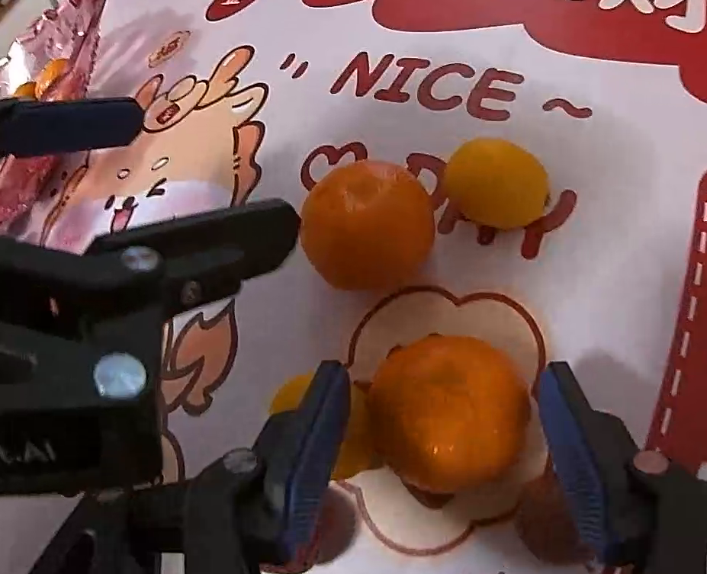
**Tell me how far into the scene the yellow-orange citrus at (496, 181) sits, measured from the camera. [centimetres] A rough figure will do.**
about 14 cm

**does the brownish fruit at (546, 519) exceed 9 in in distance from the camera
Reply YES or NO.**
NO

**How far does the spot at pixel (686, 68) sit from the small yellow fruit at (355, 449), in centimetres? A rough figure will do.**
about 21 cm

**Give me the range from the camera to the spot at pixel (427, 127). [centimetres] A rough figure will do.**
about 19 cm

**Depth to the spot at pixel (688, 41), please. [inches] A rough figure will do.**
about 6 in

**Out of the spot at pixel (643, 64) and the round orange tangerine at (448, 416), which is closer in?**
the round orange tangerine at (448, 416)

